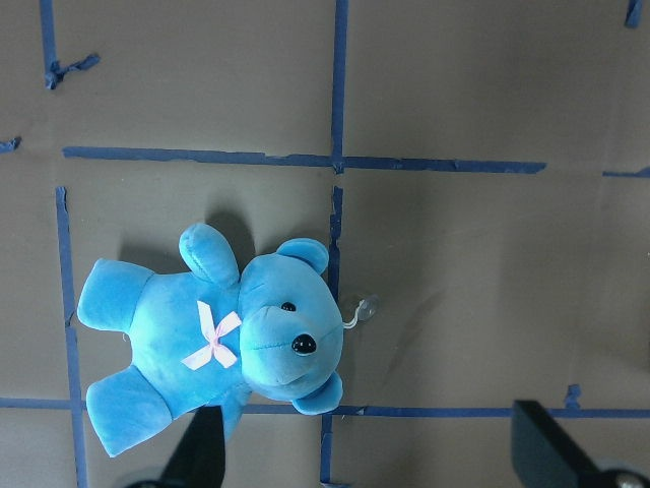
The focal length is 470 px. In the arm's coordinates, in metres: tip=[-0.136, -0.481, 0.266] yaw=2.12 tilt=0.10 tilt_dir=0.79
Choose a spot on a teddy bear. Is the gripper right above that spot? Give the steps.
Teddy bear: at (213, 336)
Where the gripper would land: (334, 249)
Error right in the image ≈ -0.101 m
Error up in the image ≈ -0.058 m
Image right, in the arm's axes = (cos(yaw), sin(yaw)) = (cos(2.12), sin(2.12)) = (-0.522, 0.853)
Image up, in the arm's axes = (-sin(yaw), cos(yaw)) = (-0.853, -0.522)
Move = error right × image right + error up × image up = -0.101 × (-0.522, 0.853) + (-0.058) × (-0.853, -0.522) = (0.102, -0.056) m
New position = tip + move = (-0.136, -0.481) + (0.102, -0.056) = (-0.034, -0.537) m
Length of the move = √(0.102² + (-0.056)²) = 0.116 m
Lined up (within 0.02 m)? 0.116 ≥ 0.02, so no
